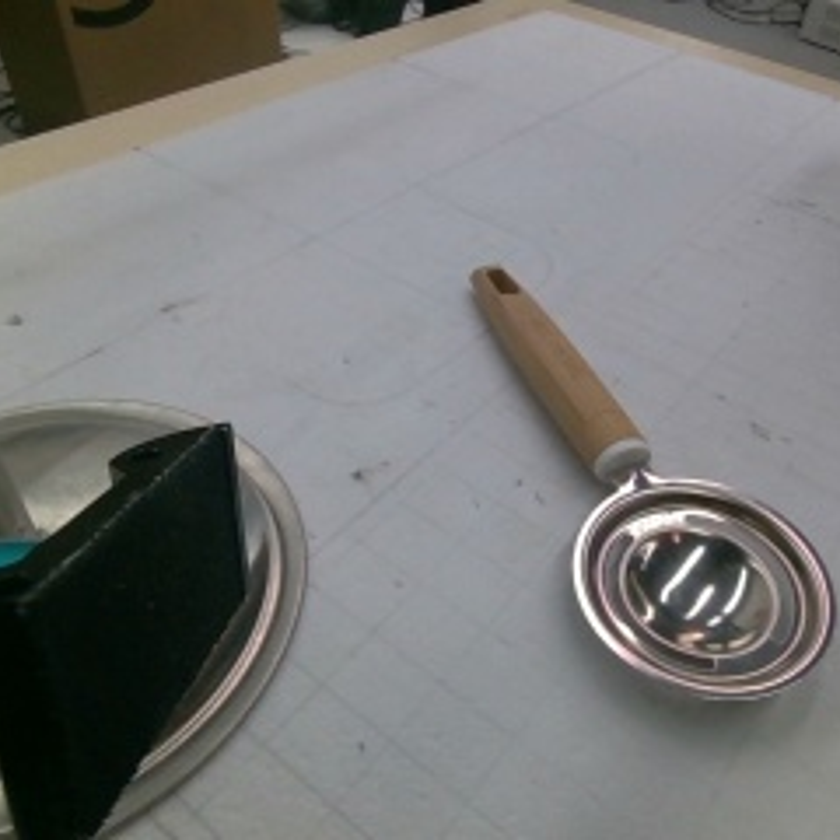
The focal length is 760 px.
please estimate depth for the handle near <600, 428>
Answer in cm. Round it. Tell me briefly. In camera coordinates, the handle near <600, 428> has a depth of 25cm.
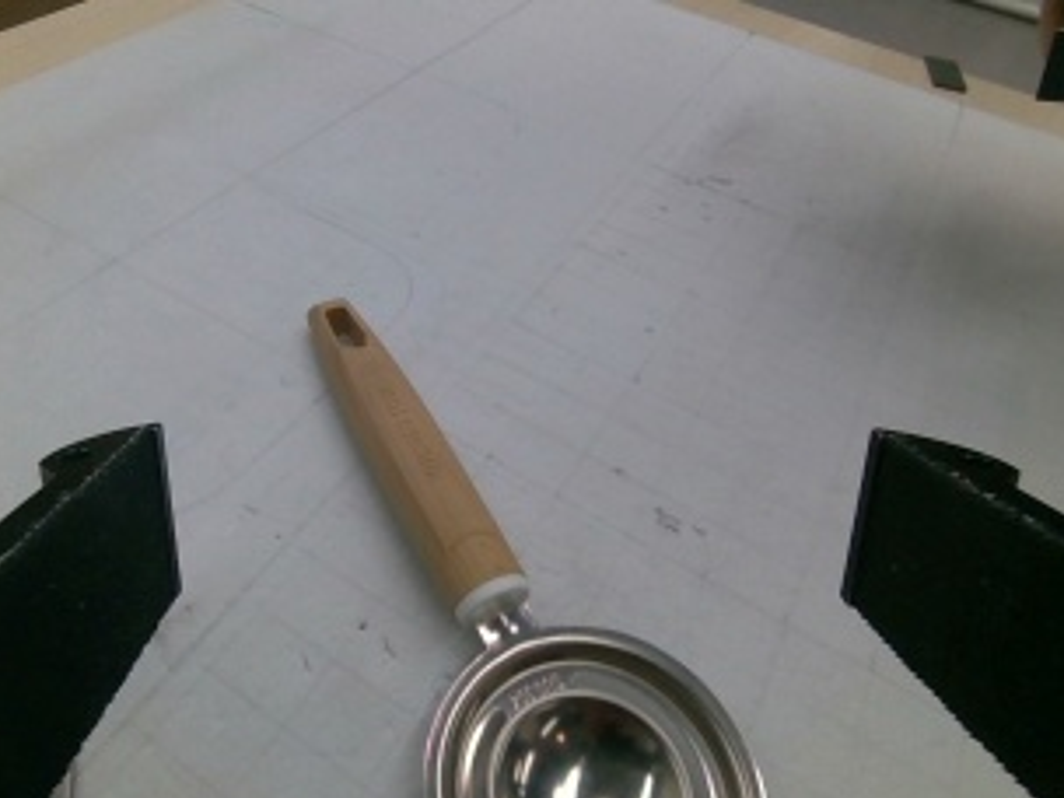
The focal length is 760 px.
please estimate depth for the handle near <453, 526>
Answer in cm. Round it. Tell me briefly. In camera coordinates, the handle near <453, 526> has a depth of 20cm.
